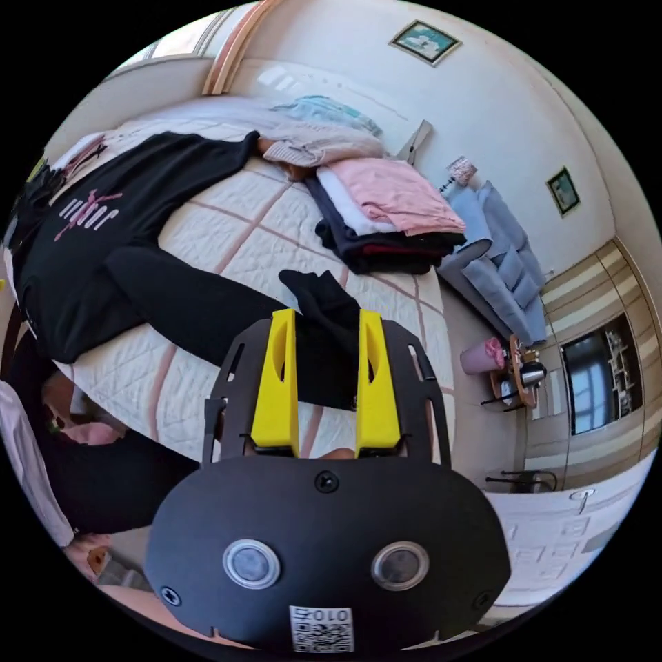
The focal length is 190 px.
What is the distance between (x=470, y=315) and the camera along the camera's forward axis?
6.401 feet

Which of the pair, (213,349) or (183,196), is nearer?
(213,349)

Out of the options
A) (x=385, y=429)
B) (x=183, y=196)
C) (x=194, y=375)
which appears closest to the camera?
(x=385, y=429)

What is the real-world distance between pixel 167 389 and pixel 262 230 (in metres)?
0.319

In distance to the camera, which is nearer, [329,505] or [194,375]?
[329,505]

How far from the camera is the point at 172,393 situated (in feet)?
0.619

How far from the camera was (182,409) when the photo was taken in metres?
0.188

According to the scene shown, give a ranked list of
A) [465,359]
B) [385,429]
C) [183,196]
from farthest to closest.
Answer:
[465,359] > [183,196] > [385,429]

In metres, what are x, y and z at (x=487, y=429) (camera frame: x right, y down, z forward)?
(1.640, 0.958, 1.485)

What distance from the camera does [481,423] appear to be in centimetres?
146.8

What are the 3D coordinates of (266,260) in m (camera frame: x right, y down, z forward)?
(-0.113, -0.134, 0.309)

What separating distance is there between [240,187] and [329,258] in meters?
0.302

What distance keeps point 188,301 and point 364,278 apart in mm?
322

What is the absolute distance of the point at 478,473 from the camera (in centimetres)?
126.9

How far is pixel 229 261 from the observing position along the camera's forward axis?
0.276 metres

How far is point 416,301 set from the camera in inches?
17.23

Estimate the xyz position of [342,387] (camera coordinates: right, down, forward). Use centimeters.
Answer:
(1.6, 7.0, 26.7)

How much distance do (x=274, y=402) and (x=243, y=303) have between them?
0.727 feet

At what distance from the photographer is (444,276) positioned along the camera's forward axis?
1.680 metres

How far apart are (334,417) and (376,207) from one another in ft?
1.233

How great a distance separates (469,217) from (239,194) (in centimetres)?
193.2

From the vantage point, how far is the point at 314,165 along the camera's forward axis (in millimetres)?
363

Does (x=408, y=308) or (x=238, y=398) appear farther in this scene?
(x=408, y=308)
